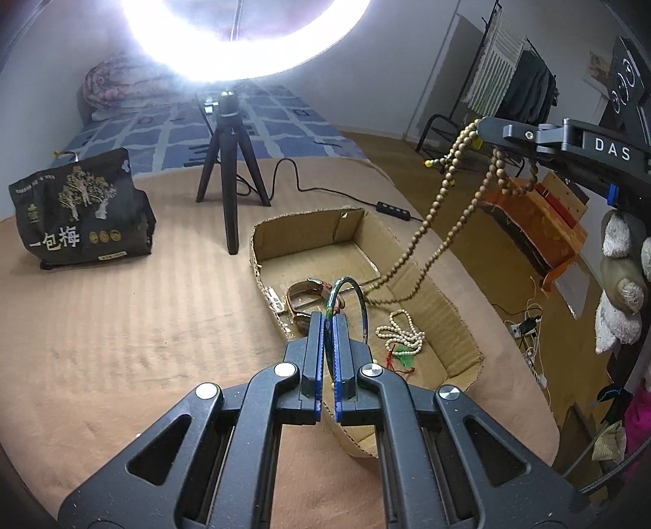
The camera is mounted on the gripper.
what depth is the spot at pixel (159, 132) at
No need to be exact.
Around 21 inches.
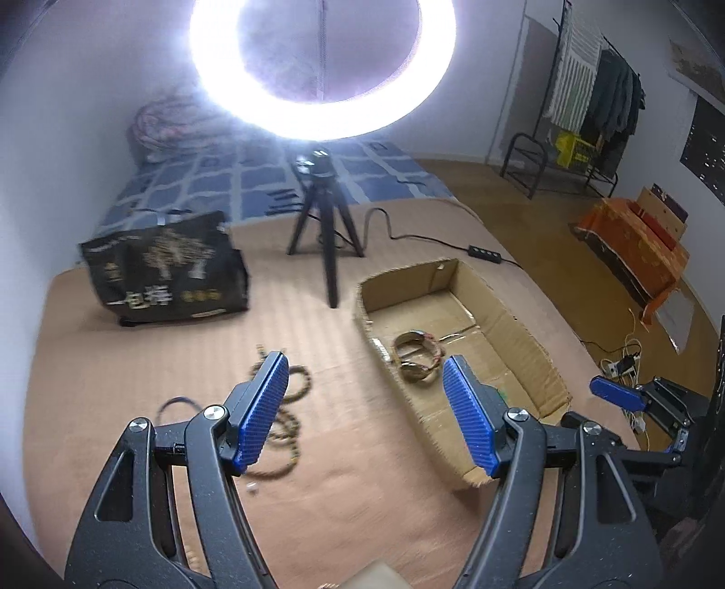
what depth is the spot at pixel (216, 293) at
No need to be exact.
Around 13 inches.
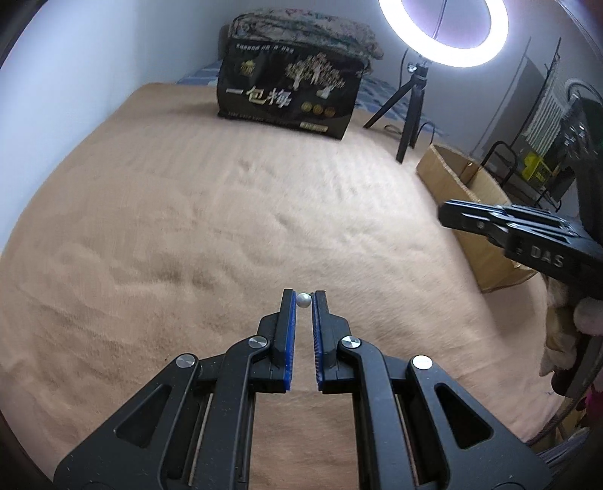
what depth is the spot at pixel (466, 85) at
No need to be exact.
Around 48 inches.
